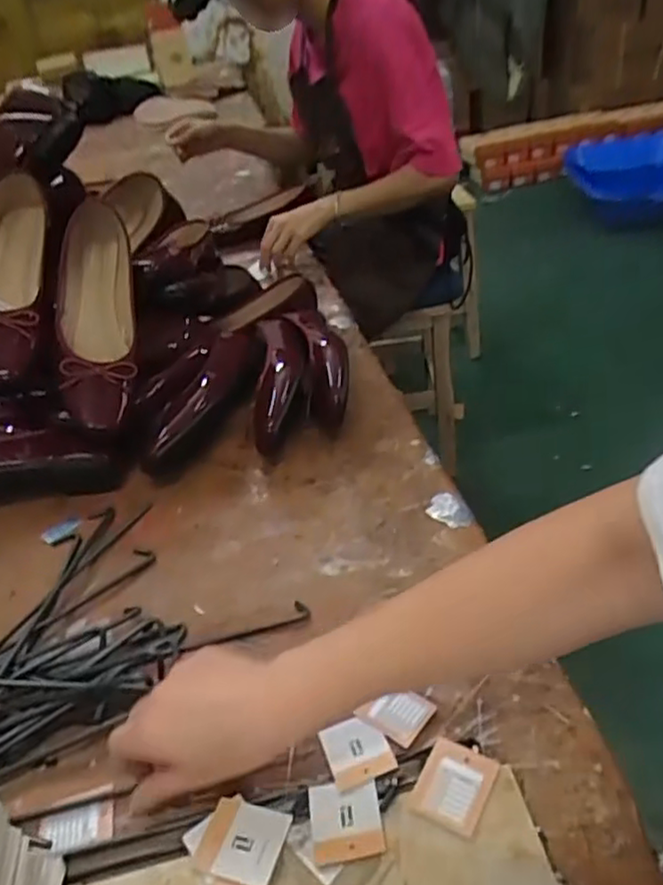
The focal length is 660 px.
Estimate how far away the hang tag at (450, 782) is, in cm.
42.5
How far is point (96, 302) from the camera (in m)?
0.66
